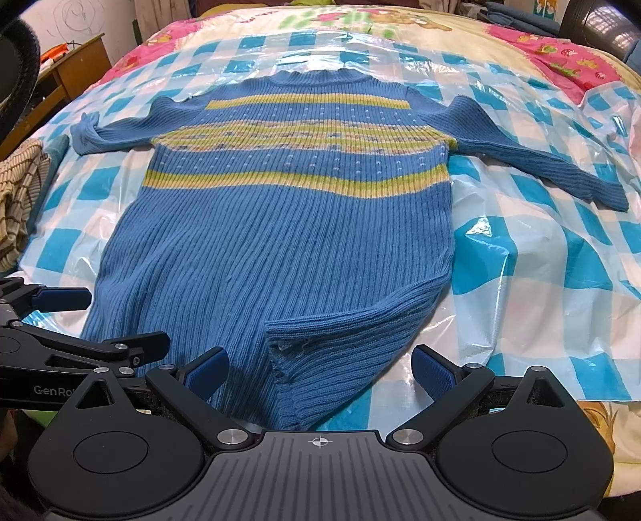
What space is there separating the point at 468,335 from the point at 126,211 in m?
0.335

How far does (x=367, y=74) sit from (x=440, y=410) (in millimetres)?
450

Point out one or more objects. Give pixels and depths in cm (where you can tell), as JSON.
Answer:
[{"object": "wooden desk", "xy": [76, 60]}, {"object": "pink cartoon bedspread", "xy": [553, 52]}, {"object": "blue ribbed sweater", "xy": [280, 240], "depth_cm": 22.2}, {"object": "blue-and-white checked plastic sheet", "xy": [541, 260], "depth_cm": 16.9}, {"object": "striped beige garment", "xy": [20, 200]}]

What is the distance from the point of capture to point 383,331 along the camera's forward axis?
169mm

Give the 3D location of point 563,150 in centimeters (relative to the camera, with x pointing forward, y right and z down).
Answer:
(30.9, 36.8, -19.3)

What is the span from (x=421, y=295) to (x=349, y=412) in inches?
3.30

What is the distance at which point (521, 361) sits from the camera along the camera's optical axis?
0.517 feet

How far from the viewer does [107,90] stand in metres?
0.508

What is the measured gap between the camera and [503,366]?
0.155 m

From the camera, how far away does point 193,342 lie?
0.618 feet

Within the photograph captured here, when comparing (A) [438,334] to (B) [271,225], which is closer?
(A) [438,334]

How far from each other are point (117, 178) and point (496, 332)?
1.408ft

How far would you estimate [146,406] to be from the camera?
0.245 ft

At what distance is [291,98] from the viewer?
342 mm

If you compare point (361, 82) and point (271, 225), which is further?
point (361, 82)

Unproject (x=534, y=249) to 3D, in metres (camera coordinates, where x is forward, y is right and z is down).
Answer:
(0.170, 0.149, -0.020)

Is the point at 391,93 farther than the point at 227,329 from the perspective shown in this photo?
Yes

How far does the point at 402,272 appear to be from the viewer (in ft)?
0.669
